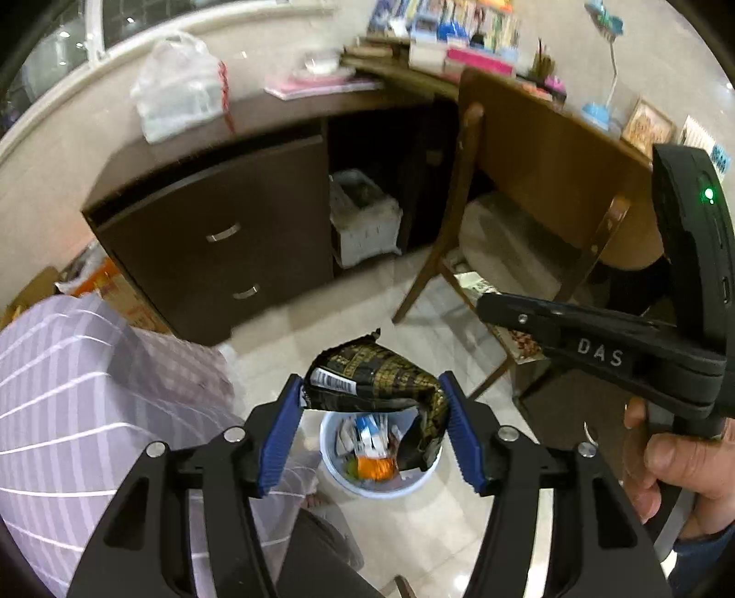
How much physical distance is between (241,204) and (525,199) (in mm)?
568

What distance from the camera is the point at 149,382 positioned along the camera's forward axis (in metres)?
0.193

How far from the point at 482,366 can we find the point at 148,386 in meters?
0.920

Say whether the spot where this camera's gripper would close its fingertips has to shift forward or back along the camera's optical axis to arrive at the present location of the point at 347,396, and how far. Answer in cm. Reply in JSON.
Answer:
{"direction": "back", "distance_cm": 2.1}

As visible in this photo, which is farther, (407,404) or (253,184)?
(253,184)

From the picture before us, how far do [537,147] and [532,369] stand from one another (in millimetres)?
716

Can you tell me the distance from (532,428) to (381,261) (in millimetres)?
832

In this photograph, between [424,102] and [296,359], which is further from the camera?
[296,359]

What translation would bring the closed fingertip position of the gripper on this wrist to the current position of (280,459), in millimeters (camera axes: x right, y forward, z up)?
(-29, -49, -16)

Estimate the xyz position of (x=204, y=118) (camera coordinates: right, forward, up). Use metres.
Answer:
(-0.417, 0.504, 0.477)

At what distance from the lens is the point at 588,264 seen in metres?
0.312

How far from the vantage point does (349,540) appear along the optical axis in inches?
22.12

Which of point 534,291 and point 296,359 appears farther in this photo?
point 296,359

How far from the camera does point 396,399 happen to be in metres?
0.104

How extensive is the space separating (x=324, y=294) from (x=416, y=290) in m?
0.357

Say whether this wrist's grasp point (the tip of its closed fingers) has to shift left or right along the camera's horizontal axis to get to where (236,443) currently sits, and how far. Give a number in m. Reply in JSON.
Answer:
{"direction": "left", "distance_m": 0.040}

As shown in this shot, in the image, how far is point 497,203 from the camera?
70.2 centimetres

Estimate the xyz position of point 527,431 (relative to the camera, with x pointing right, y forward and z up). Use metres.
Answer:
(0.524, 0.769, -0.409)

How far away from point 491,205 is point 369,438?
0.702 meters

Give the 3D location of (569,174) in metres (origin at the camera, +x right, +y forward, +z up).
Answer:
(0.265, 0.274, 0.176)

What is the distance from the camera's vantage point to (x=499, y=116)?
32.3 centimetres

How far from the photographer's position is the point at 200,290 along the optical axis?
680mm

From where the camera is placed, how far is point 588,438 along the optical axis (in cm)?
52.6

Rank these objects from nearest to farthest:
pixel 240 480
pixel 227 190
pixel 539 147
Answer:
pixel 240 480, pixel 539 147, pixel 227 190

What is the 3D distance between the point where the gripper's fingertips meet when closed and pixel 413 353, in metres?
0.795

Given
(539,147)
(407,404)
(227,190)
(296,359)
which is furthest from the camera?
(296,359)

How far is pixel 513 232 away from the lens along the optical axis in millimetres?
639
